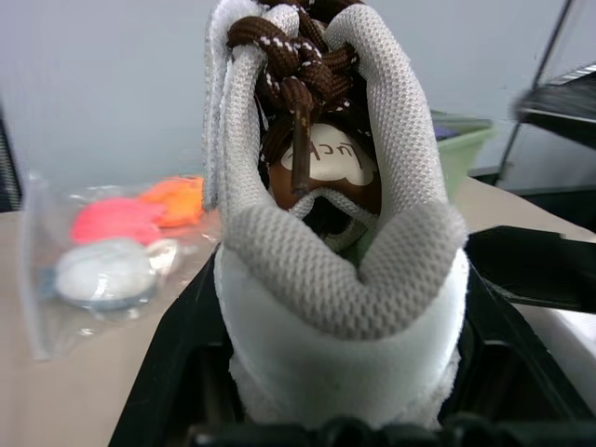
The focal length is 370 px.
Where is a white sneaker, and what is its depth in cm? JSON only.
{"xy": [333, 337], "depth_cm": 5.8}
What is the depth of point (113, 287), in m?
0.329
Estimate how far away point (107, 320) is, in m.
0.332
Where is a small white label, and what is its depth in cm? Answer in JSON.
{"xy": [338, 158], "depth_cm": 7.7}
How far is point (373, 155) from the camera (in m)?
0.079
